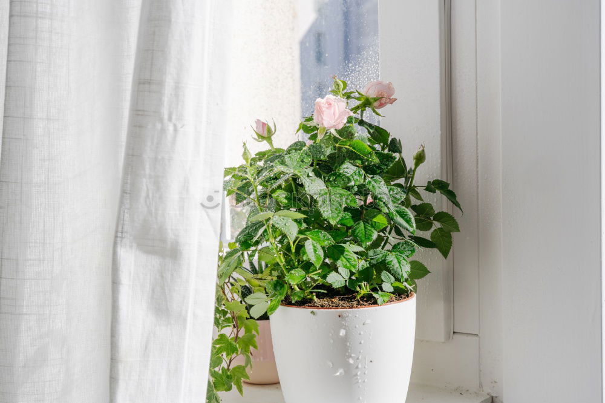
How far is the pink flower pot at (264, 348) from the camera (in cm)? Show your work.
Endpoints: (258, 320), (265, 385)
Real span ≈ 7.1 cm
Span in the image = sqrt((265 - 258)^2 + (385 - 320)^2) = 65 px
Focal length ≈ 1310 px
Depth = focal length * real span / span in the image = 1310 * 7.1 / 65 = 143.1 cm
